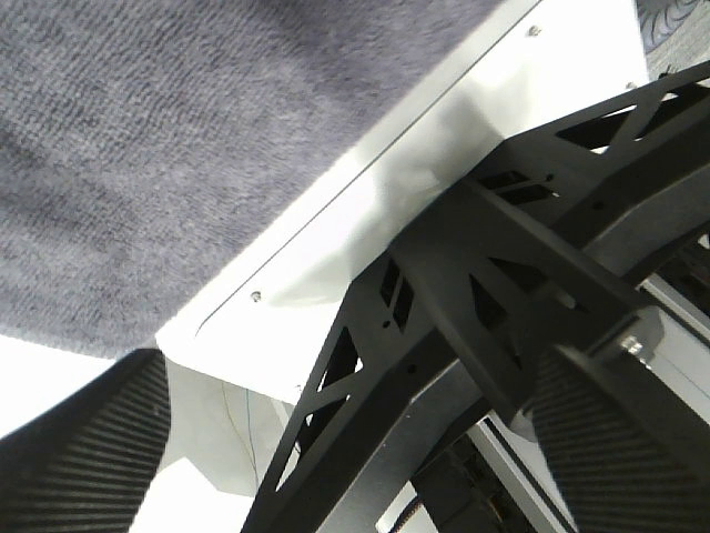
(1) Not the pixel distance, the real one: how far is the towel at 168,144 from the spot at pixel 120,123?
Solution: Roughly 1.2 centimetres.
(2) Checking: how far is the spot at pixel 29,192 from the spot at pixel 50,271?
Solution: Roughly 2.6 centimetres.
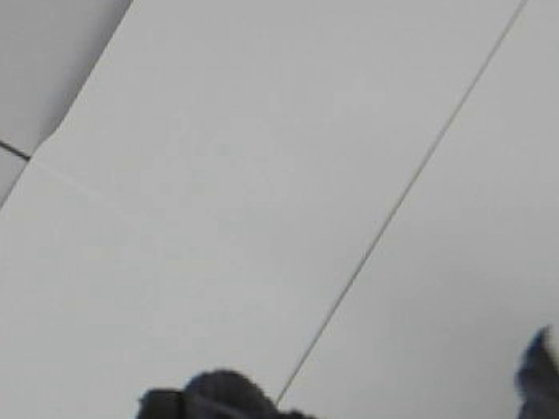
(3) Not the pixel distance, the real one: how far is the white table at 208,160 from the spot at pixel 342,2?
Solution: Roughly 21.2 centimetres.
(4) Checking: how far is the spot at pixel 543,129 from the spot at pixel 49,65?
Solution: Roughly 66.1 centimetres.
